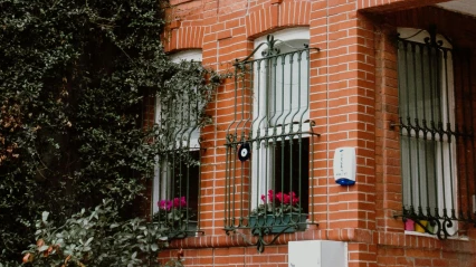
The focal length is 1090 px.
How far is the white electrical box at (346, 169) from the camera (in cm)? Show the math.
Opposite edges: (344, 147), (344, 186)
Actual span ~ 36.1 cm
Span in pixels = 186 - 147 = 39 px
Depth = focal length * actual span / span in pixels = 1090 * 36.1 / 39 = 1008.9 cm
